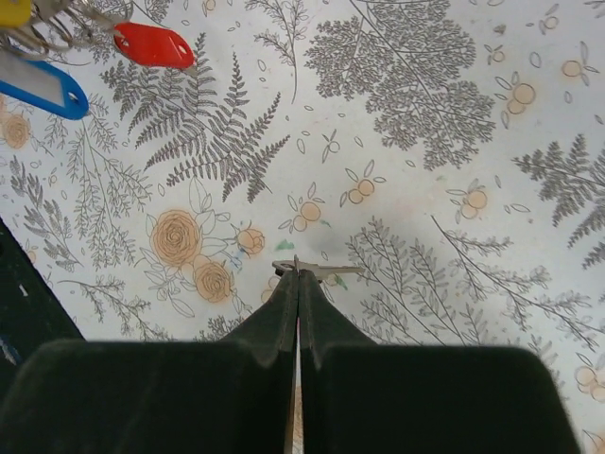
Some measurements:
How far is it from point (195, 51) over to point (205, 97) in centimeters? Leave out the unit. 3
From point (164, 309), how far is point (210, 154) in centimeters? Leave out the unit. 11
I need to know which is nearer the camera, point (205, 97) or point (423, 83). point (423, 83)
Tell me how far into the scene point (299, 68) sits, measured from the camera. (in centimeters) Leave out the unit. 23
How far away from the viewer does point (216, 334) sit in centimeters? Leave out the unit. 25
How far is point (164, 309) from me, looking through this camera in centimeters? Leave out the unit. 26
Point (210, 154): less than 40 cm from camera? Write 1 for yes and 0 for no. 1
